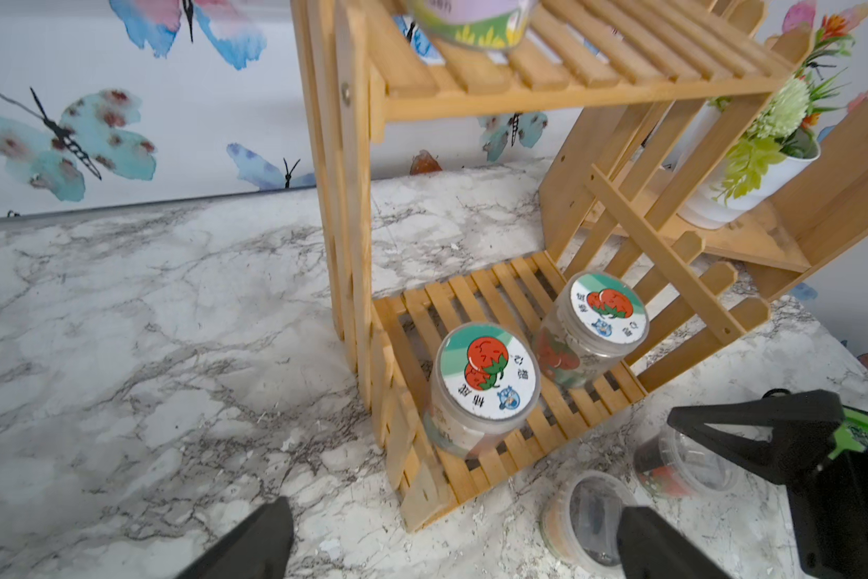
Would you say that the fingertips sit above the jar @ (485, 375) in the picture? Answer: no
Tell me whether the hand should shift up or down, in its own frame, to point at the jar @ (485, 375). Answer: down
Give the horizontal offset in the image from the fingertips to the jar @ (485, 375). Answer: 2.4 cm to the right
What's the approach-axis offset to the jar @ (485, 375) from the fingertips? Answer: roughly 15.7 cm
